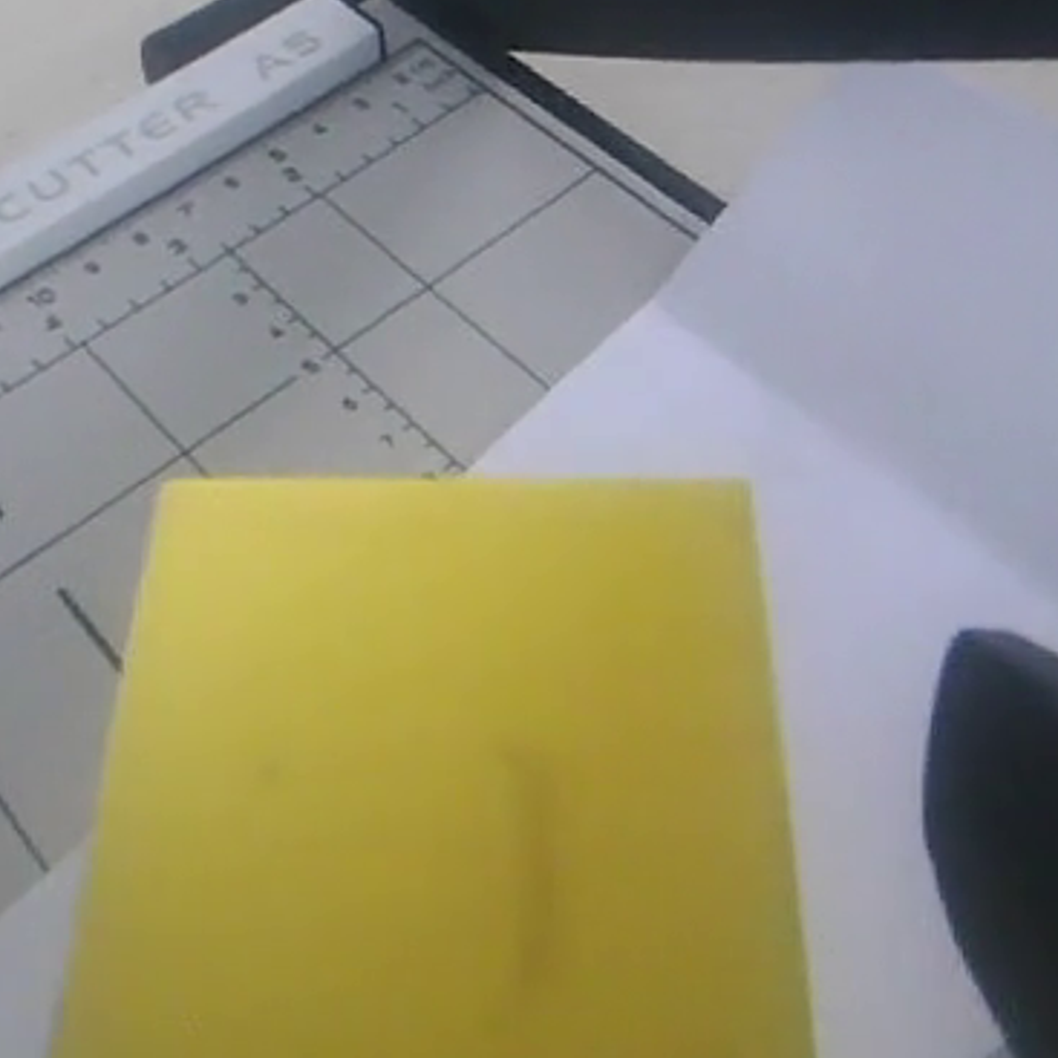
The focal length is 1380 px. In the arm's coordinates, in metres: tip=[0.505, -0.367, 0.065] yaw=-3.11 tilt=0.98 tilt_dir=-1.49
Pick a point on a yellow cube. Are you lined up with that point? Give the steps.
Yellow cube: at (442, 900)
Going straight down, the gripper lands at: (410, 754)
Offset right in the image ≈ 0.003 m
Offset up in the image ≈ -0.013 m
Image right, in the arm's axes = (cos(yaw), sin(yaw)) = (cos(-3.11), sin(-3.11)) = (-1.000, -0.032)
Image up, in the arm's axes = (-sin(yaw), cos(yaw)) = (0.032, -1.000)
Move = offset right * image right + offset up * image up = 0.003 * (-1.000, -0.032) + (-0.013) * (0.032, -1.000) = (-0.003, 0.013) m
New position = tip + move = (0.505, -0.367) + (-0.003, 0.013) = (0.502, -0.354) m
Distance to move = sqrt((-0.003)^2 + 0.013^2) = 0.013 m
Lined up (within 0.02 m)? 0.013 < 0.02, so yes
